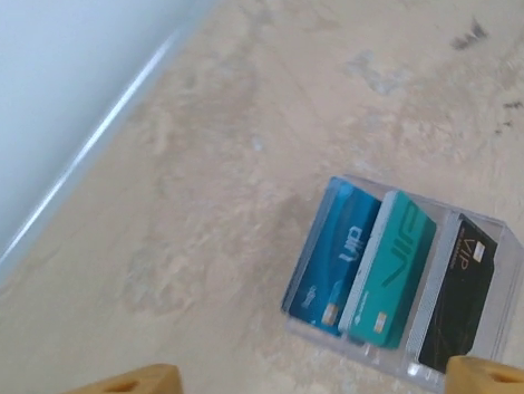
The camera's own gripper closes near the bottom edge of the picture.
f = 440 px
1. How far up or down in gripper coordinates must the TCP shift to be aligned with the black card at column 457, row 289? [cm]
7.4 down
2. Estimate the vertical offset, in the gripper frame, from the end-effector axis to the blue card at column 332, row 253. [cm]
5.8 down
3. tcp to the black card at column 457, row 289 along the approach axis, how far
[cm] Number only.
13.8
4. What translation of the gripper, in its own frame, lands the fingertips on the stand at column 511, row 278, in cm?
13.0 to the right; 8.4 down; 16.5 forward
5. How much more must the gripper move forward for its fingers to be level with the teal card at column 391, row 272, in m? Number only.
0.148
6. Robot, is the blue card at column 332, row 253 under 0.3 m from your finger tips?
yes
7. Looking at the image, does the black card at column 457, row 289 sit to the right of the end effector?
yes
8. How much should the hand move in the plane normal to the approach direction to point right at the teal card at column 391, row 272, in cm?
4.8 to the right; 6.9 down
